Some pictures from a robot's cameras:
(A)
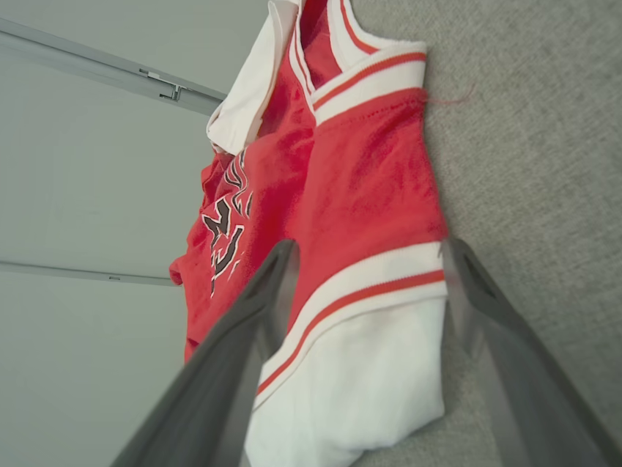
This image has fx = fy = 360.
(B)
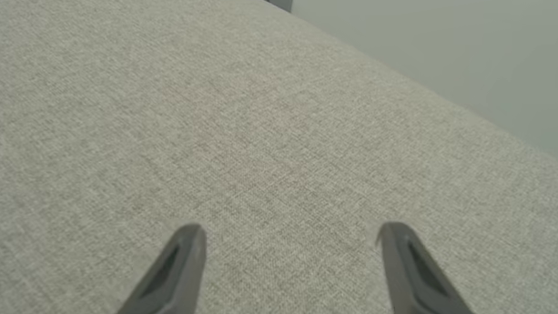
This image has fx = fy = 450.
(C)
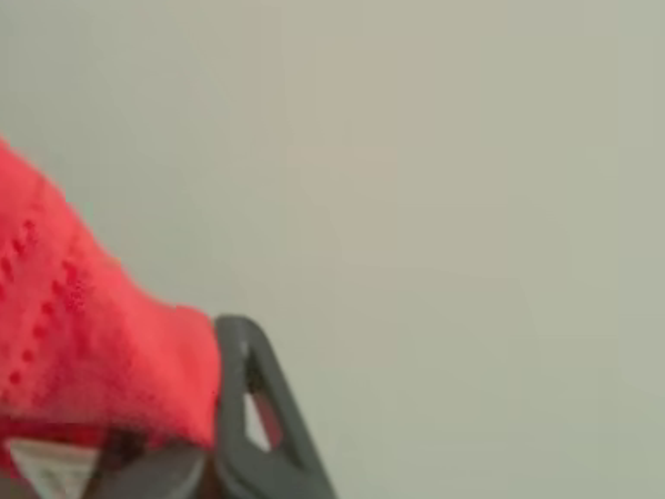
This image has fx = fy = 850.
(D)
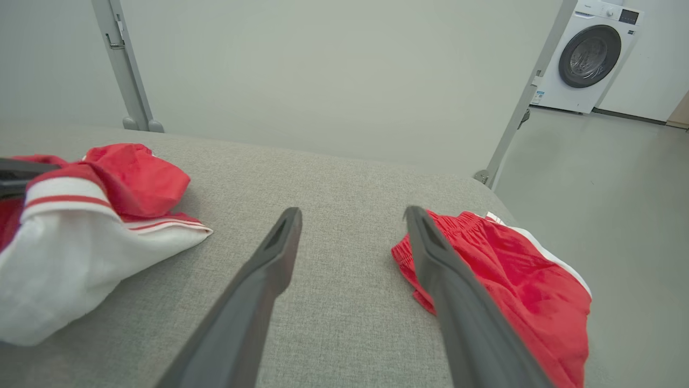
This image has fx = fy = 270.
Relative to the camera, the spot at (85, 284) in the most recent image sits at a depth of 14.5 cm.
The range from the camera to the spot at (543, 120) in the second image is 49.8 cm.
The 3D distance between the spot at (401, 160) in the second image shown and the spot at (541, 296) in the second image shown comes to 8.0 cm.
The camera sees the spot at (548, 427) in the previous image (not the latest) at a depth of 63.1 cm.
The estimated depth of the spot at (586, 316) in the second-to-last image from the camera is 58.7 cm.
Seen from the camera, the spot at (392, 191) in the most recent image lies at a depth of 34.9 cm.
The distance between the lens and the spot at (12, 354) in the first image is 122.9 cm.
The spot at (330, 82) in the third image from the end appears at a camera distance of 25.3 cm.
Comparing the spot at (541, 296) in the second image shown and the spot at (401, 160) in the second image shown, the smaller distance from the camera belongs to the spot at (541, 296) in the second image shown.
